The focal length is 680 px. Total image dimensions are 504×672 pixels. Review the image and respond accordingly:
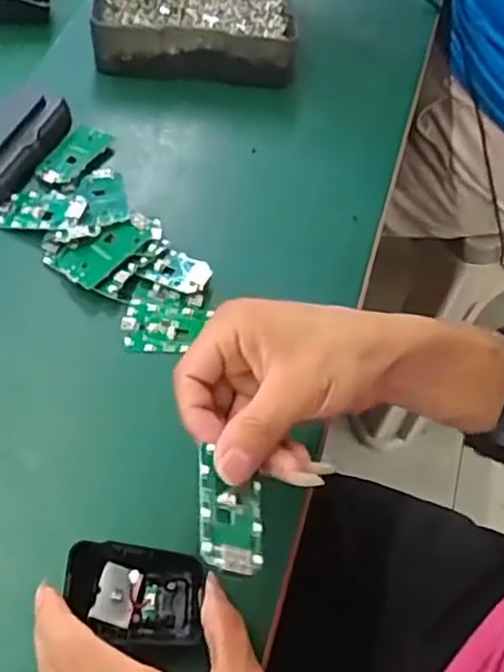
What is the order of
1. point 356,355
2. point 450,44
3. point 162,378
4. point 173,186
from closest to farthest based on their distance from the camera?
point 356,355 → point 162,378 → point 173,186 → point 450,44

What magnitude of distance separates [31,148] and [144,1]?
0.639 feet

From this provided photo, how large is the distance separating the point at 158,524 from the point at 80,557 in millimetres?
67

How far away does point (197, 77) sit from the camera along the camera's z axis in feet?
1.85

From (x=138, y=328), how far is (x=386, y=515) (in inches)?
11.64

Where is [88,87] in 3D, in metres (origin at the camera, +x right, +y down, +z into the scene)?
(-0.129, -0.197, 0.541)

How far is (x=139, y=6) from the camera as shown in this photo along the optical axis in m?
0.58

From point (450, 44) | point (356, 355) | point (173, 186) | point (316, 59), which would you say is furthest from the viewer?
point (450, 44)

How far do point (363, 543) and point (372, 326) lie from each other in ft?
0.89

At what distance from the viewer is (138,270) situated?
44.8 cm

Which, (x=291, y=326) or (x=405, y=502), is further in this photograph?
(x=405, y=502)

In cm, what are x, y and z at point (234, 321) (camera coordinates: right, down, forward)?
(-0.9, -0.7, 33.8)

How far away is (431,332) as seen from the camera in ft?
1.17

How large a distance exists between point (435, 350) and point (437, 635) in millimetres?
273

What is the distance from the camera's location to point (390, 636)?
0.51 metres

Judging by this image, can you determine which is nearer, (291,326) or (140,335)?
(291,326)

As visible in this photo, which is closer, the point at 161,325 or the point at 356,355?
the point at 356,355

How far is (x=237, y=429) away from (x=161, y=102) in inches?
13.33

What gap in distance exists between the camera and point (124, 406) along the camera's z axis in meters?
0.41

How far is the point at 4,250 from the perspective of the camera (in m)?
0.45

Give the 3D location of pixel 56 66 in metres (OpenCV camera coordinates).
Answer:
(-0.156, -0.215, 0.546)

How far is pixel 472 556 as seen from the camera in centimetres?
56.0

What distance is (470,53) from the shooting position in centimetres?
71.9
